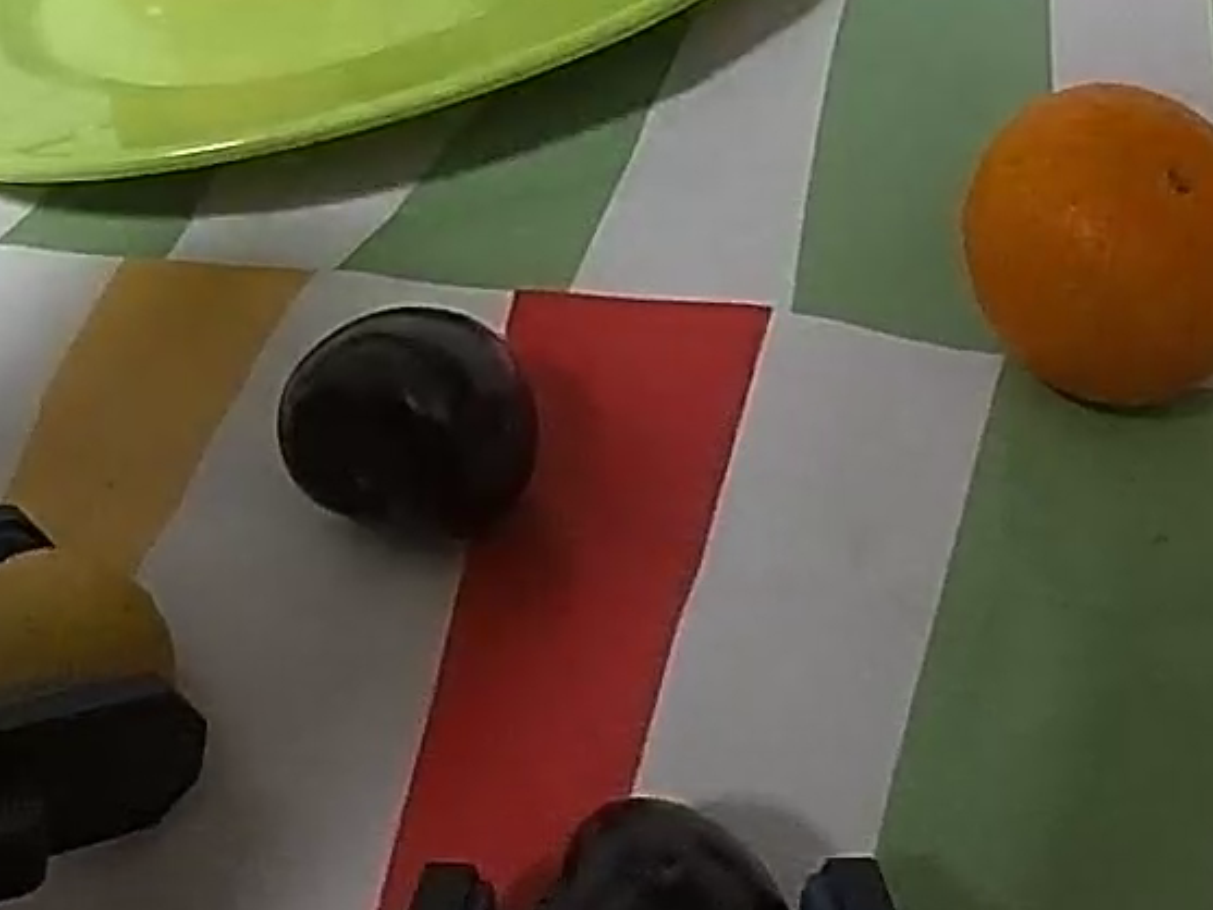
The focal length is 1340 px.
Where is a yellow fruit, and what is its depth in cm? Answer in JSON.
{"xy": [64, 623], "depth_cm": 13.5}
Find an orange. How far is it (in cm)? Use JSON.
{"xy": [1118, 247], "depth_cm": 14.6}
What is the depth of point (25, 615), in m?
0.135
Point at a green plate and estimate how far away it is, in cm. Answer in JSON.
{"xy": [238, 94], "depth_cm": 21.4}
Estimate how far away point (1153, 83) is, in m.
0.208
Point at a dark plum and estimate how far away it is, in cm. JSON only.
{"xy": [401, 421], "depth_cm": 14.7}
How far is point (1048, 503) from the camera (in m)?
0.157
